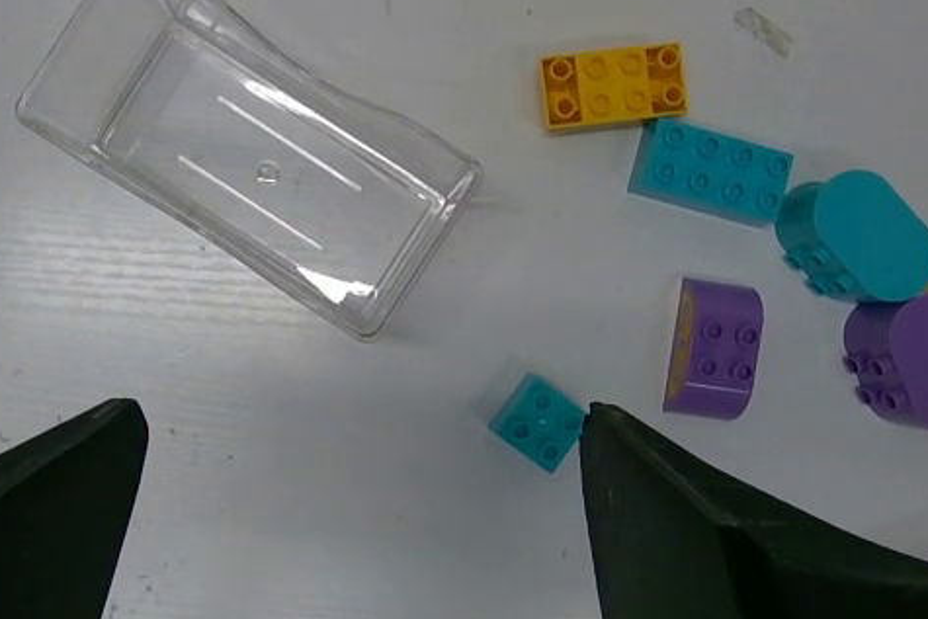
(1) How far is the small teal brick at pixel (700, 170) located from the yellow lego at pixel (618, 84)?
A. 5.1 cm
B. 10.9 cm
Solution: A
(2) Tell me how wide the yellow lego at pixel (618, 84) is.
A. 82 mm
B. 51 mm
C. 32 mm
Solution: C
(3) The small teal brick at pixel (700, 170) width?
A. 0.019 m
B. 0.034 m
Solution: B
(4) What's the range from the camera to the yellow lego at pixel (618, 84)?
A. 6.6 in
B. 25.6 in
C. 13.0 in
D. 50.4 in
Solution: C
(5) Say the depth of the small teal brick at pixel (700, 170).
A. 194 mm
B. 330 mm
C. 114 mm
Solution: B
